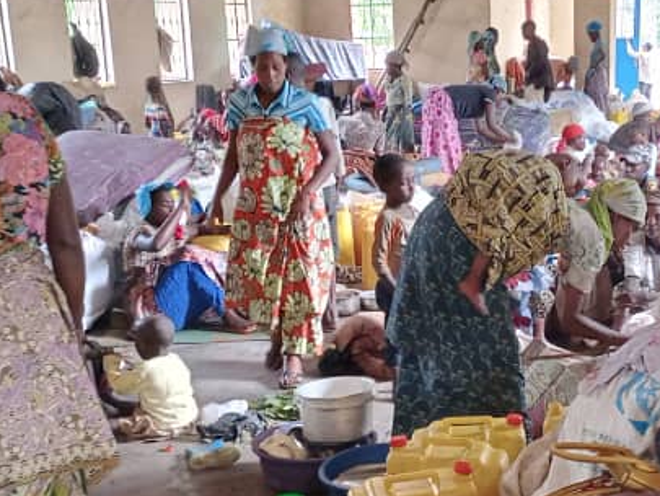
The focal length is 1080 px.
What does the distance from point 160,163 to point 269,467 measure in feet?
10.2

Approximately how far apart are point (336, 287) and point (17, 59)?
25.5 feet

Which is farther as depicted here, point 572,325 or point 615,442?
point 572,325

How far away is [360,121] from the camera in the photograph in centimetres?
1237

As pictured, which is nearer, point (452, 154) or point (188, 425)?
point (188, 425)

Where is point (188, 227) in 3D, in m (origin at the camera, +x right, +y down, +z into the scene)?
(-0.93, -0.12, 7.55)

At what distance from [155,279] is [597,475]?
15.8ft

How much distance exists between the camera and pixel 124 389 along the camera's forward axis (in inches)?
204

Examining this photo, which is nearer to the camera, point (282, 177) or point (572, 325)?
point (572, 325)

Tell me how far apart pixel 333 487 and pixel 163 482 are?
104 centimetres

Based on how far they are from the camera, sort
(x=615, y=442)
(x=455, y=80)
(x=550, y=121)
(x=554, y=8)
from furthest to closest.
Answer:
1. (x=554, y=8)
2. (x=455, y=80)
3. (x=550, y=121)
4. (x=615, y=442)

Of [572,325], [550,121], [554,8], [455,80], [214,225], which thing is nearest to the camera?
[572,325]

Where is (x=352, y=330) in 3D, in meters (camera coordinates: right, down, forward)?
(0.12, 0.42, 5.57)

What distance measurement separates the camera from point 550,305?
4.35 m

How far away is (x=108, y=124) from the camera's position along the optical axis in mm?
11120

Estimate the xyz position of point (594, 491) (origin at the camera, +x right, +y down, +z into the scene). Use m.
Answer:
(0.60, 0.56, 2.39)

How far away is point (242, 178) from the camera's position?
5.62 metres

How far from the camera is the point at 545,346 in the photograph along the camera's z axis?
13.1ft

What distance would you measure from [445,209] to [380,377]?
238 cm

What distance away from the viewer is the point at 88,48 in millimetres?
13916

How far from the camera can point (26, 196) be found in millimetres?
2725

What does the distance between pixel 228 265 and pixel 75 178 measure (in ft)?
4.08

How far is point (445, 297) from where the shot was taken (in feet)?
11.0
